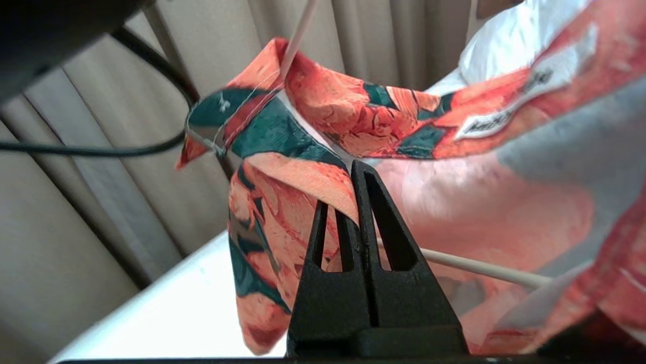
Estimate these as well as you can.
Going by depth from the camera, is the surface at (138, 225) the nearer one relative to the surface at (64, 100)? No
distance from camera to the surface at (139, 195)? About 39.1 inches
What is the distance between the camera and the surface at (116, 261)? About 38.9 inches
